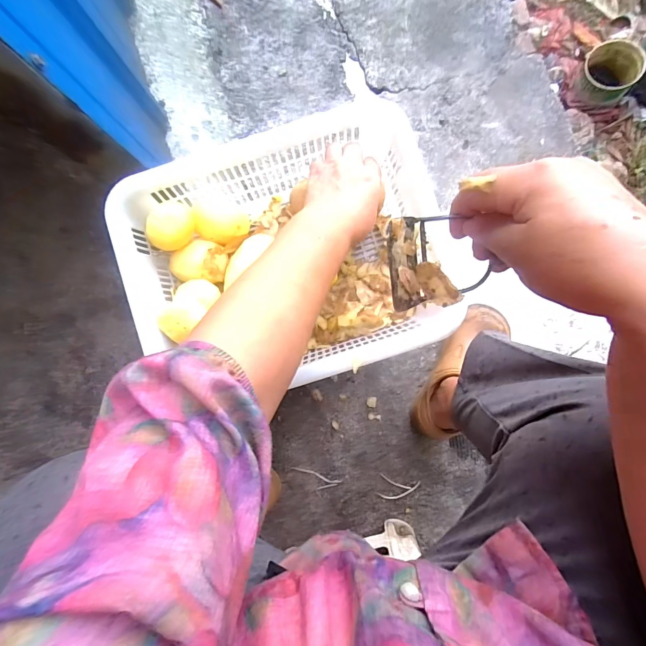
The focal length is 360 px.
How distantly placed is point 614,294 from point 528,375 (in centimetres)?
27.3

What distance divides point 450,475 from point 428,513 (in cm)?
8.2

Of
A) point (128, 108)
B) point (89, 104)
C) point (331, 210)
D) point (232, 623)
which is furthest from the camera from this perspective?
point (128, 108)

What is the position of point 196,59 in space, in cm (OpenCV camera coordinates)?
(-24.9, -52.0, 71.4)

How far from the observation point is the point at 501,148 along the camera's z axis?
0.736m

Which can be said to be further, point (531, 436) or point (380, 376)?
point (380, 376)

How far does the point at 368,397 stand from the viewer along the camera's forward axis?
69.3 centimetres

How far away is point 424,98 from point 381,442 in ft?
2.288

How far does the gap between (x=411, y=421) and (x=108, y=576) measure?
615 mm

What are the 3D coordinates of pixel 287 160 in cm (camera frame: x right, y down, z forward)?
(-4.2, -19.4, 43.3)

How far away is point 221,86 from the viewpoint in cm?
73.3

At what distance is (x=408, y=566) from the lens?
0.225 m

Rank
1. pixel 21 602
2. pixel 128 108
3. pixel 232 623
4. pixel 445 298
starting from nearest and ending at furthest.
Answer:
pixel 21 602
pixel 232 623
pixel 445 298
pixel 128 108

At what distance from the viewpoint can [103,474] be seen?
0.175 metres

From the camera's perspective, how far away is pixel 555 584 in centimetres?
25.8

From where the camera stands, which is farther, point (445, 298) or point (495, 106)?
point (495, 106)

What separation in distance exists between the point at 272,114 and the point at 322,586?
793mm

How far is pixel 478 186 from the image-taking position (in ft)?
0.667

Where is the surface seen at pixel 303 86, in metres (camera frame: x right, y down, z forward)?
(-0.039, -0.484, 0.741)

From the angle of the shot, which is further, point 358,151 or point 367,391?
point 367,391

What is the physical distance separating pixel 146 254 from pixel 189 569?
356 millimetres

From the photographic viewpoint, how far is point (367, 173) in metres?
0.390

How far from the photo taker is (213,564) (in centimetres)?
15.3
